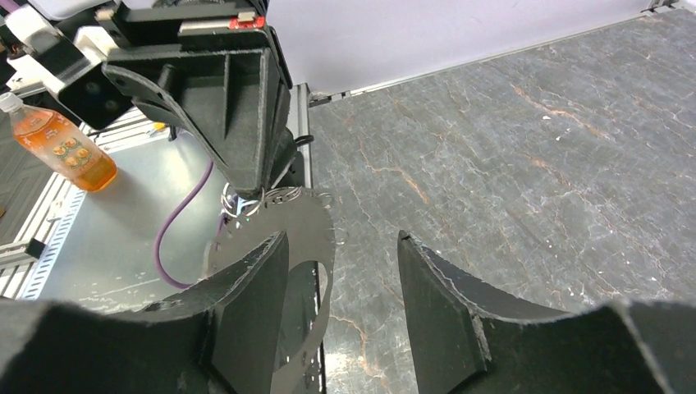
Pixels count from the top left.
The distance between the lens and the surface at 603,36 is 63cm.
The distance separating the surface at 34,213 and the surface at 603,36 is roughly 114cm.
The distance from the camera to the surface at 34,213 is 71cm.
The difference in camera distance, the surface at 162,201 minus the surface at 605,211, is 20cm.
